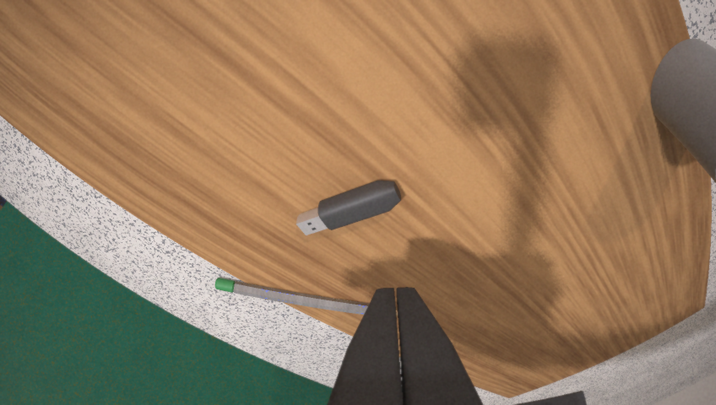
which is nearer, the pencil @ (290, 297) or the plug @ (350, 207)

The plug.

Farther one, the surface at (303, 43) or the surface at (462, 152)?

The surface at (462, 152).

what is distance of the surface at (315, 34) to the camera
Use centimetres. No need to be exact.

Roughly 11cm.

